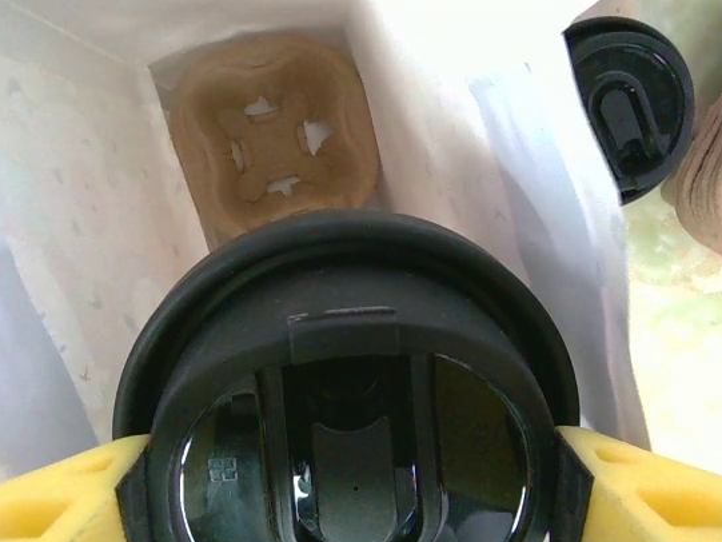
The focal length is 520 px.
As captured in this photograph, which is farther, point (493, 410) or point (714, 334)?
point (714, 334)

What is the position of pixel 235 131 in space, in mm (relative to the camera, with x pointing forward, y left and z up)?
(308, 76, 84)

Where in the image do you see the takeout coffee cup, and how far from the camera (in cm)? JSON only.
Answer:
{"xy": [348, 391], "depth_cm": 8.0}

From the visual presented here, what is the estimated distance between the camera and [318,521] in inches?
3.25

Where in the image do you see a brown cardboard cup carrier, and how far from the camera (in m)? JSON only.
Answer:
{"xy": [272, 123], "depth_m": 0.316}

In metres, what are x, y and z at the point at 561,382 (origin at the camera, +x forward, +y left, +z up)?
(0.096, -0.036, -0.020)

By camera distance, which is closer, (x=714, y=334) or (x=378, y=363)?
(x=378, y=363)

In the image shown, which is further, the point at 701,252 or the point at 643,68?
the point at 701,252

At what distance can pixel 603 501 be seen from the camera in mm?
72

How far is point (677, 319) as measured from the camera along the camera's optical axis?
0.378m

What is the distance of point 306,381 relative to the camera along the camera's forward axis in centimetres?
7.9

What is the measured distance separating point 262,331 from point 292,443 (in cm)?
2.0

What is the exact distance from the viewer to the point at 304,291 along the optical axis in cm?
8.1

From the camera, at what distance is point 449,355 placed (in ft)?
0.247

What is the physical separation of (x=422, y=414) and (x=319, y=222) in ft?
0.113

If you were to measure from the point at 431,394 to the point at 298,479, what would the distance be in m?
0.025

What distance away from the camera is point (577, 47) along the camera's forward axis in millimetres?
230

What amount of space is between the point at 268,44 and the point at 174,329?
0.220m

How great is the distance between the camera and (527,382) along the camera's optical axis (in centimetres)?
7.9
